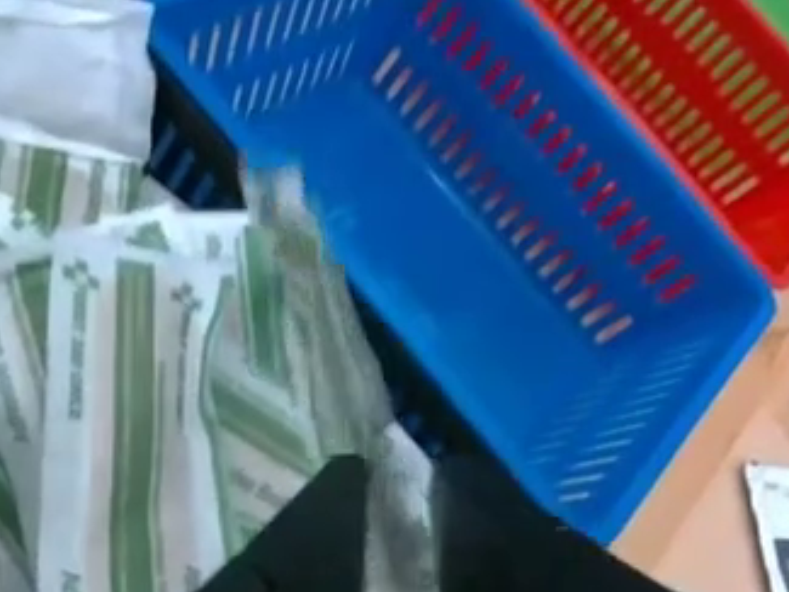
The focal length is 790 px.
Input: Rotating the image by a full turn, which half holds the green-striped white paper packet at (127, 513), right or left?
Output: left
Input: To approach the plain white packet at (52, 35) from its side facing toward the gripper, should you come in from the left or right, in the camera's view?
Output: right
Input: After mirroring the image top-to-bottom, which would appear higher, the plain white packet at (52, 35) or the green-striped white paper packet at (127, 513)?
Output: the green-striped white paper packet
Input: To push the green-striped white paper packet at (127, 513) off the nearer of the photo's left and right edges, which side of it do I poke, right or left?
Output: right
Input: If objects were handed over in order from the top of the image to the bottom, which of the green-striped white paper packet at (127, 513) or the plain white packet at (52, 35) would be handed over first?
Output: the plain white packet
